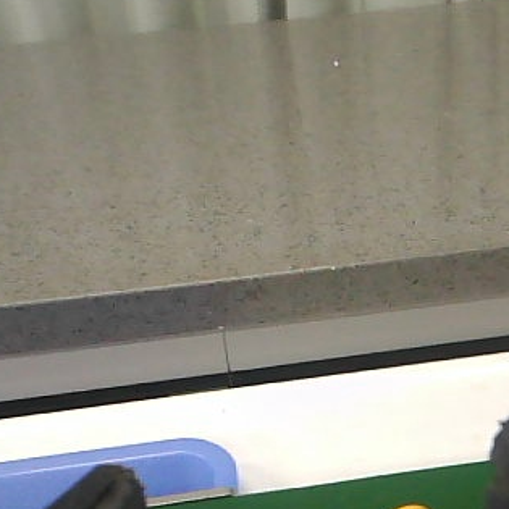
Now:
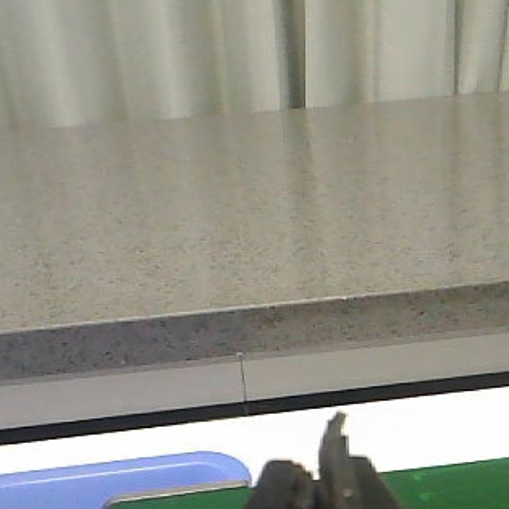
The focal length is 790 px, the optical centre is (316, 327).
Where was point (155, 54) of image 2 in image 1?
out of view
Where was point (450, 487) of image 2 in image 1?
[447, 495]
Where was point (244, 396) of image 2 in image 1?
[228, 367]
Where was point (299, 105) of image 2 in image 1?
[280, 16]
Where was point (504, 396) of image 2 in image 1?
[501, 363]
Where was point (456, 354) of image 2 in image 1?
[451, 321]
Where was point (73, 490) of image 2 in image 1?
[50, 484]
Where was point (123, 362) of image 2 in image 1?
[97, 338]
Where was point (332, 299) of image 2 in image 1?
[319, 269]
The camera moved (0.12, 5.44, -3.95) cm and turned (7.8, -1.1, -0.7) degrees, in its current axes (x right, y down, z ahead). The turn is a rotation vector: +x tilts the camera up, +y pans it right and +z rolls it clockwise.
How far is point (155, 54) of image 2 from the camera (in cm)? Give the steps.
Same point in image 1: out of view, so can't triangulate
Depth by eye ≈ 107.8 cm
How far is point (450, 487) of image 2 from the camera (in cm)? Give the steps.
Same point in image 1: (447, 495)
Lens distortion: small
Without the rotation = (447, 495) rotated by (-7.8, 1.1, 0.7) degrees = (465, 614)
Disparity in y = 614 − 487 = 127 px
Pixels from centre = 614 − 327 = 287 px
Depth = (focal length × move down − pixels from centre × move ahead) / disparity = (790 × 5.44 − 287 × (-3.95)) / 127 = (4297.6 − (-1133.65)) / 127 = 5431.25 / 127 = 42.8 cm
